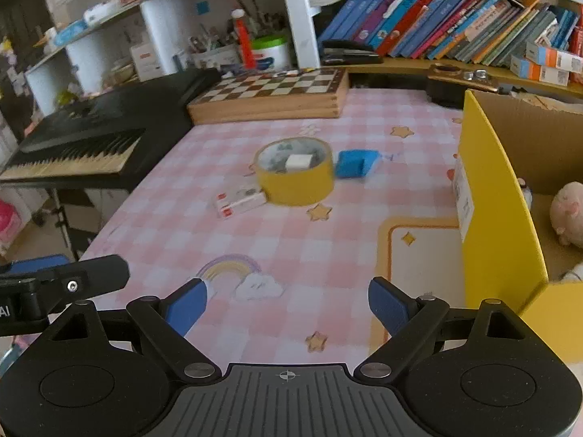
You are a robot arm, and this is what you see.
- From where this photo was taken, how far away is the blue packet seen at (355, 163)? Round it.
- 34 centimeters
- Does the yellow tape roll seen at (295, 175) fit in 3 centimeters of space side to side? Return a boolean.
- false
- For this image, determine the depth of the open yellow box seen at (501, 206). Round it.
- 15 centimeters
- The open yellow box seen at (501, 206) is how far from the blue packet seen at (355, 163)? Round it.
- 20 centimeters
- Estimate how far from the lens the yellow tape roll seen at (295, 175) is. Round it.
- 31 centimeters
